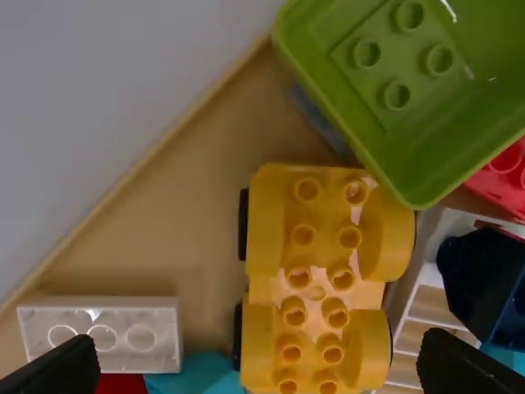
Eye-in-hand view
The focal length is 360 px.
The separation between the fingertips and the white block at 135,332 measures 75 mm.
